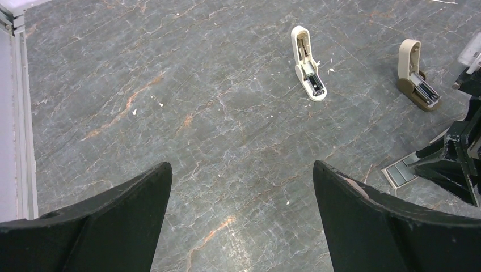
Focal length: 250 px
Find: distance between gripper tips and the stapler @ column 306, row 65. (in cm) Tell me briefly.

The fingertips are 28.1cm from the stapler @ column 306, row 65.

